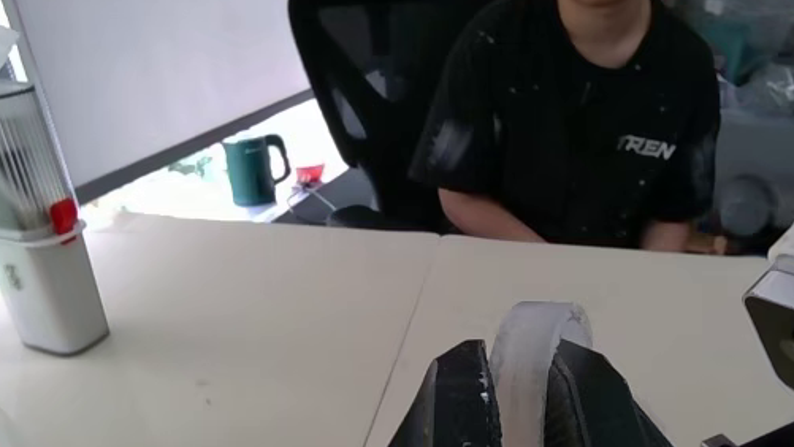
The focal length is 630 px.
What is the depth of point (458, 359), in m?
0.090
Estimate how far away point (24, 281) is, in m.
0.431
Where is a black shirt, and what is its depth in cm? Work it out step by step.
Pixel: (576, 105)
Endpoints: (438, 92), (717, 137)
Size in the image = sqrt((717 - 438)^2 + (137 - 92)^2) = 283 px
True size: about 43.5 cm
Distance = focal length * true size / size in the image = 630 * 43.5 / 283 = 96.8 cm
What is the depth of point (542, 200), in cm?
96.4
